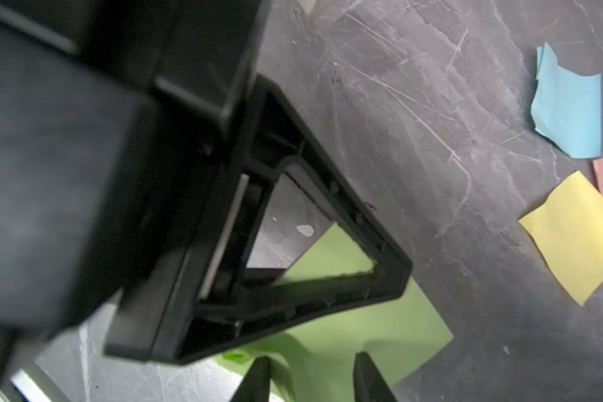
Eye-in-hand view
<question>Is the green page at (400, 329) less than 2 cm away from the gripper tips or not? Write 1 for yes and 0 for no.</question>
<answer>0</answer>
